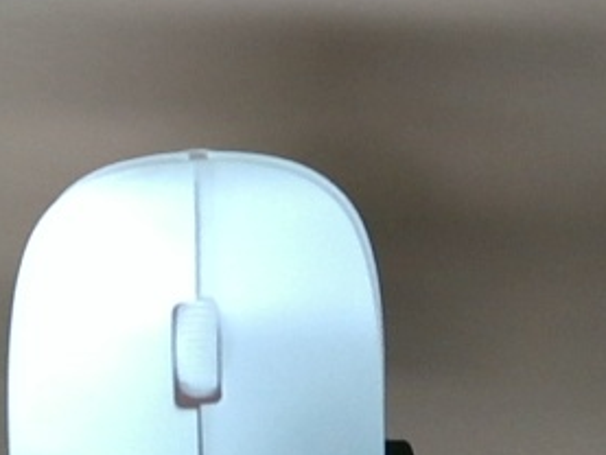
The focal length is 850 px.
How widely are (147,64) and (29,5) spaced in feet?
0.12

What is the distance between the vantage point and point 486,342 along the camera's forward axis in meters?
0.28

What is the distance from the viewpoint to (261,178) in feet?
0.42

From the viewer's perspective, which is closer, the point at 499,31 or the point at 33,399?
the point at 33,399

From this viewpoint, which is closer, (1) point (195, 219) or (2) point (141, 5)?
(1) point (195, 219)

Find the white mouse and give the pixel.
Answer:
[193, 370]

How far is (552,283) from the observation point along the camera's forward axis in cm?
27.0

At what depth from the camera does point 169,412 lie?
5.12 inches

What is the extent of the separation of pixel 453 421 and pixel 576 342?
48 millimetres

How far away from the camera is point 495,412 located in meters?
0.29

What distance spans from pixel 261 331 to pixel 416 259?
0.14 m

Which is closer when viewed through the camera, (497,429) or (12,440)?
(12,440)

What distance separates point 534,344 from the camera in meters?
0.28

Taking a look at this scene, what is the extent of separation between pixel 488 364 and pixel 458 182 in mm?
64

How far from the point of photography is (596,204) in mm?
260

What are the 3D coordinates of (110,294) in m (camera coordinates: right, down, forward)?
(-0.029, 0.010, 0.127)

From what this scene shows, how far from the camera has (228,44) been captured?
0.24 metres

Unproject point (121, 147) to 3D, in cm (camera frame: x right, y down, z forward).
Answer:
(-5.4, -2.4, 24.7)
